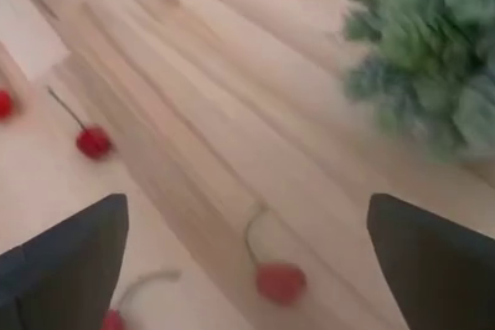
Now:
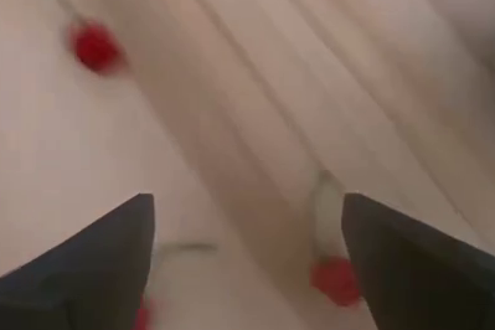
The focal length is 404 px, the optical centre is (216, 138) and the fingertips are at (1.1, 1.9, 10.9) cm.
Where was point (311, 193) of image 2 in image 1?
[250, 221]
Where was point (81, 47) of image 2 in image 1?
[83, 143]
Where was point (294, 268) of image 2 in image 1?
[240, 280]
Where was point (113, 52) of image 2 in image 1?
[107, 144]
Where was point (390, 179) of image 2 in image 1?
[316, 203]
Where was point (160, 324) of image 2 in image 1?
out of view
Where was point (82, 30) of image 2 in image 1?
[83, 133]
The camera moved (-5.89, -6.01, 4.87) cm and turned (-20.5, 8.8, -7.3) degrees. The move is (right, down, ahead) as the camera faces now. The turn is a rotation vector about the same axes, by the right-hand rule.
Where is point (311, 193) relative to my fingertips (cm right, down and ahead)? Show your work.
In image 1: (250, 221)
Lens distortion: small
Without the rotation = (250, 221) rotated by (20.5, -8.8, 7.3) degrees = (186, 75)
Disparity in x = 186 − 311 = -125 px
Pixels from centre = 186 − 216 = -30 px
Depth = (focal length × move right − pixels from centre × move ahead) ÷ disparity = (404 × (-5.89) − (-30) × 4.87) ÷ (-125) = (-2379.56 − (-146.1)) ÷ (-125) = -2233.46 ÷ (-125) = 17.9 cm
Right of the camera = (x − centre x) × depth ÷ focal length = (311 − 216) × 17.9 ÷ 404 = 4.2 cm
Down from the camera = (y − centre y) × depth ÷ focal length = (193 − 138) × 17.9 ÷ 404 = 2.4 cm
Offset = (right, down, depth) − fingertips = (4.2, 2.4, 17.9) − (1.1, 1.9, 10.9) = (3.1, 0.5, 7.0) cm
Is that point where the fingertips would close? no
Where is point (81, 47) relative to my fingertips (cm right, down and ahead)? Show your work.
In image 1: (83, 143)
Lens distortion: small
Without the rotation = (83, 143) rotated by (20.5, -8.8, 7.3) degrees = (7, -37)
Disparity in y = -37 − 47 = -84 px
Pixels from centre = -37 − 138 = -175 px
Depth = (focal length × move down − pixels from centre × move ahead) ÷ disparity = (404 × (-6.01) − (-175) × 4.87) ÷ (-84) = (-2428.04 − (-852.25)) ÷ (-84) = -1575.79 ÷ (-84) = 18.8 cm
Right of the camera = (x − centre x) × depth ÷ focal length = (81 − 216) × 18.8 ÷ 404 = -6.3 cm
Down from the camera = (y − centre y) × depth ÷ focal length = (47 − 138) × 18.8 ÷ 404 = -4.2 cm
Offset = (right, down, depth) − fingertips = (-6.3, -4.2, 18.8) − (1.1, 1.9, 10.9) = (-7.4, -6.1, 7.9) cm
Is that point where the fingertips would close? no
